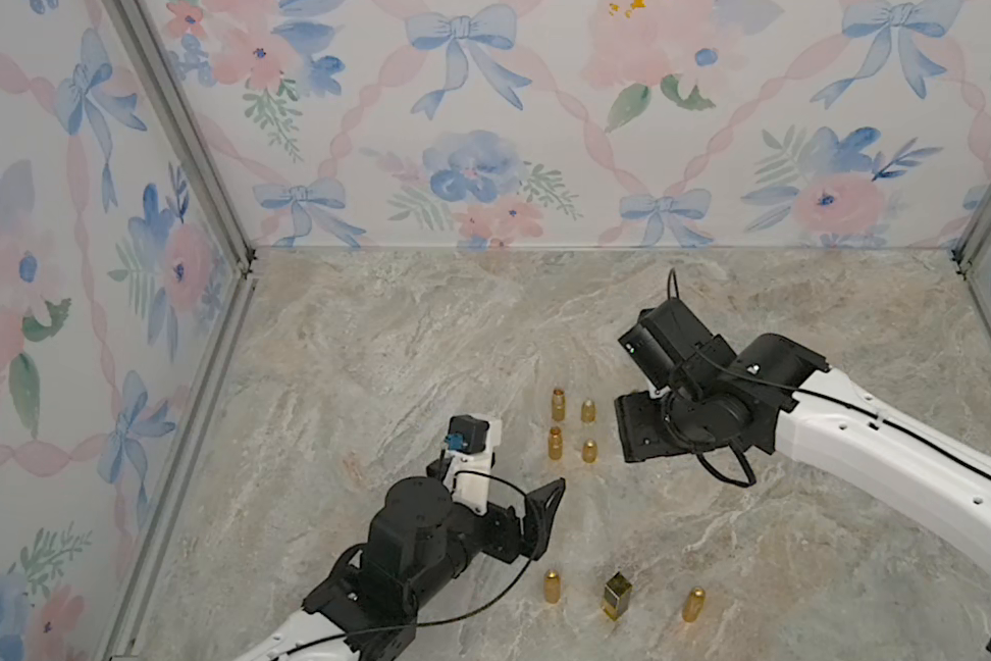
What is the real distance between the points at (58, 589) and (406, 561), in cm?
46.7
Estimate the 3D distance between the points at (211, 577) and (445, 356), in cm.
40.9
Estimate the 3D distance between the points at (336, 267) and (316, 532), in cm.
45.2
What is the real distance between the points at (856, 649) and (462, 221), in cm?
81.3
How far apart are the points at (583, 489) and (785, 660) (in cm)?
30.4
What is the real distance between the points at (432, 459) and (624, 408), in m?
0.355
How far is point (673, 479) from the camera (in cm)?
97.9
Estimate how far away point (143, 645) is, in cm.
85.4
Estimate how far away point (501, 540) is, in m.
0.735
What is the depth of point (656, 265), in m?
1.226
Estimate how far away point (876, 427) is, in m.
0.525
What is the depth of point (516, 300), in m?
1.175
